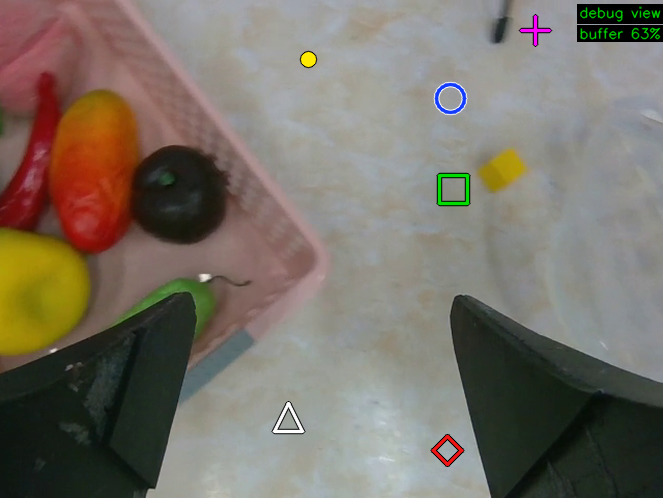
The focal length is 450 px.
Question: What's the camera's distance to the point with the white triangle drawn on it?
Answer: It's 321 mm away.

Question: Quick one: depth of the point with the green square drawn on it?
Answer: Roughly 387 mm from the viewpoint.

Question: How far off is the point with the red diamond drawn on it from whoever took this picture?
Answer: I'd say 345 mm.

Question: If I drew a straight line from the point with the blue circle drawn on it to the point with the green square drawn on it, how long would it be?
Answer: It comes to 85 mm.

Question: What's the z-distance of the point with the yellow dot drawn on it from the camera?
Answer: Somewhere near 375 mm.

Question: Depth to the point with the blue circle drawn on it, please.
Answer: Its depth is about 402 mm.

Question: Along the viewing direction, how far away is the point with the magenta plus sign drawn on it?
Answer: Estimated at 441 mm.

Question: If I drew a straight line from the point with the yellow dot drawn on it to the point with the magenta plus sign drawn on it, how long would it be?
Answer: The distance is about 236 mm.

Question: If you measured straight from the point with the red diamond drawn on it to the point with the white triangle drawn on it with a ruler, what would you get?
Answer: 127 mm or so.

